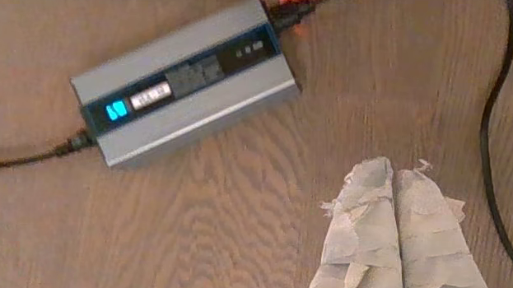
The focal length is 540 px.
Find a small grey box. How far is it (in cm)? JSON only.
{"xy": [206, 81], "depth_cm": 53.8}
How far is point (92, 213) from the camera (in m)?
0.592
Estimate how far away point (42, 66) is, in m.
0.592
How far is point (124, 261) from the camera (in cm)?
59.2
